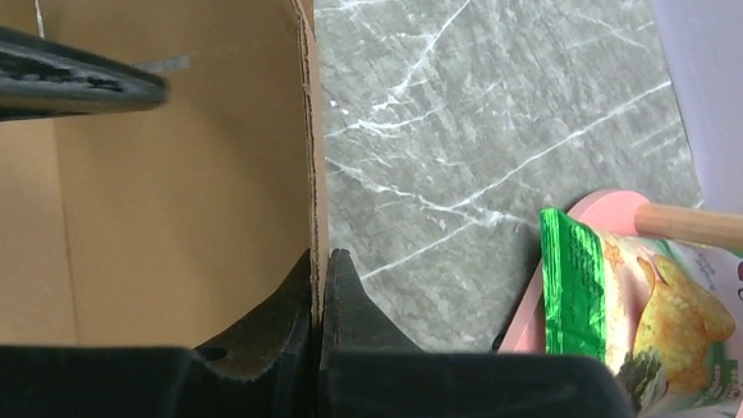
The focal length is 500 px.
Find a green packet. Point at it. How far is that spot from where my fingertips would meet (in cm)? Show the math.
Where the fingertips would meet: pixel (325, 261), depth: about 14.9 cm
Green packet: pixel (650, 307), depth: about 37.1 cm
Ahead = object depth - fingertip depth = 37.1 - 14.9 = 22.2 cm
Right of the fingertips: about 23.4 cm
Down from the fingertips: about 6.2 cm
Distance = sqrt(ahead^2 + right^2 + down^2) = sqrt(22.2^2 + 23.4^2 + 6.2^2) = 32.8 cm
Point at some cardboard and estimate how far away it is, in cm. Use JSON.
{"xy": [178, 211], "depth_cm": 19.3}
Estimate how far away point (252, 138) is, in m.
0.16
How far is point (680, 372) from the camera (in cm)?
36.9
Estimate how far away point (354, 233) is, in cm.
35.4
